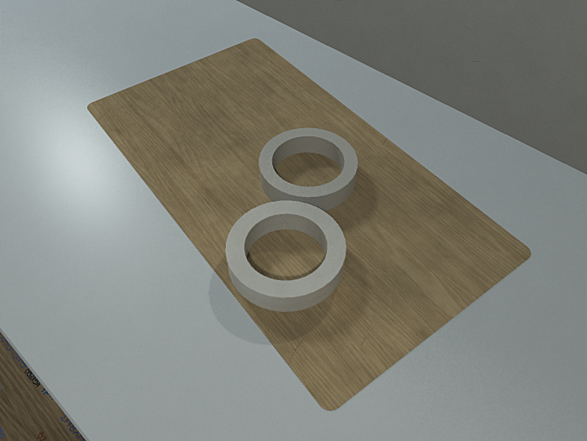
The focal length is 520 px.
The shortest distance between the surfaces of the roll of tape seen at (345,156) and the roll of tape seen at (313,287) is 0.7 cm.
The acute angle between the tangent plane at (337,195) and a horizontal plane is 89 degrees.
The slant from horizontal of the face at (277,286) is 0 degrees.
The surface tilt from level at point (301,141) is 90 degrees.
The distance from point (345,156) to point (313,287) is 16.7 cm.
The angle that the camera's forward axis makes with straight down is 40 degrees.
